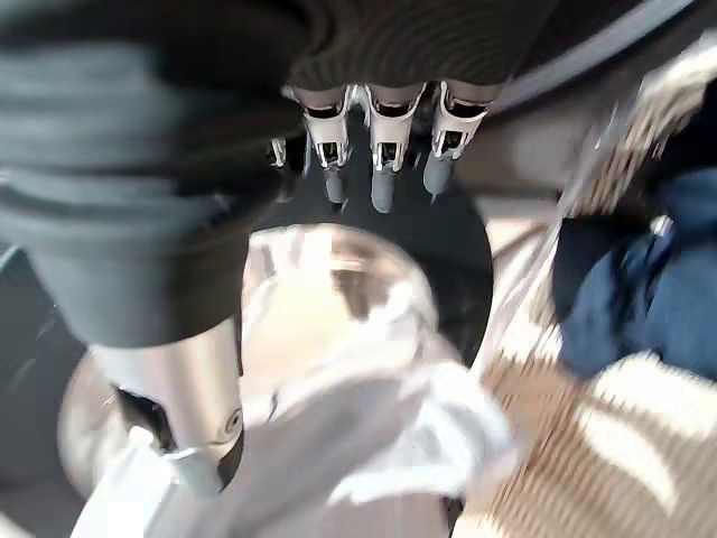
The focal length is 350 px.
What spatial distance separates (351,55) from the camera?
0.065 meters

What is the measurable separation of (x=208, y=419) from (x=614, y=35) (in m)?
0.243

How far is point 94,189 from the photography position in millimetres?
47

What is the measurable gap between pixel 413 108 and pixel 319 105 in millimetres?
33

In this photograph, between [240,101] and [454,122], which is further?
[454,122]

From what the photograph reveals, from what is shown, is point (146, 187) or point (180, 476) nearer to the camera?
point (146, 187)

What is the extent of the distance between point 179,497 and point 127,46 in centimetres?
14.6

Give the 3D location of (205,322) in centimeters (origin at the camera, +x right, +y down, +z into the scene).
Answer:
(-2.5, 0.7, 6.5)

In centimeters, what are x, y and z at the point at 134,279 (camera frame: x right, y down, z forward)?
(-3.2, -0.1, 5.4)

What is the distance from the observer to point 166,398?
0.069m

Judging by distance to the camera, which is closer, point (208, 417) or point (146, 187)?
point (146, 187)

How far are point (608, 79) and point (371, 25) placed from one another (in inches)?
8.21

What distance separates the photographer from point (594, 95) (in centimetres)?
20.1

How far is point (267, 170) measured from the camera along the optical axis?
6.0 centimetres

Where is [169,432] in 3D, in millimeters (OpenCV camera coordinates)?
(-36, 30, 74)

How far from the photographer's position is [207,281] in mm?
61

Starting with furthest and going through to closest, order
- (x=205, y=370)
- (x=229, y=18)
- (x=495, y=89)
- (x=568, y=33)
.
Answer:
(x=568, y=33) > (x=495, y=89) > (x=205, y=370) > (x=229, y=18)

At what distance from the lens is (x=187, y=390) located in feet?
0.229

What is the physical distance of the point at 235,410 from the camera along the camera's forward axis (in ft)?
0.270

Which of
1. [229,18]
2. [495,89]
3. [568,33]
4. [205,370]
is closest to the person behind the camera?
[229,18]

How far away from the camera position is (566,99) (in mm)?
205
